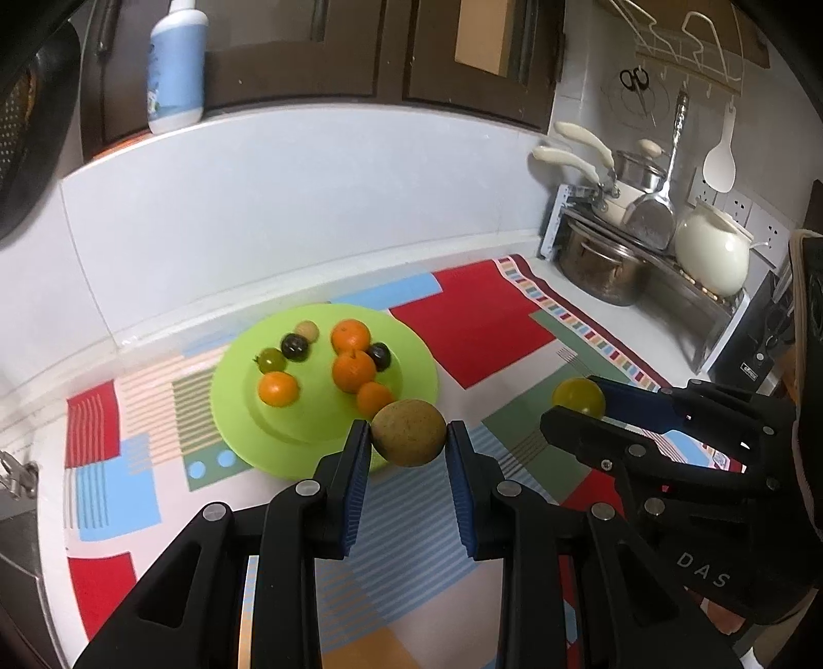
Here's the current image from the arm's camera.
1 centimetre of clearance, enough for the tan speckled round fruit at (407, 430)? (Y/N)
N
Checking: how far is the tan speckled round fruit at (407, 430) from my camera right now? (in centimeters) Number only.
10.9
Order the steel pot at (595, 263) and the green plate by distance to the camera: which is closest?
green plate
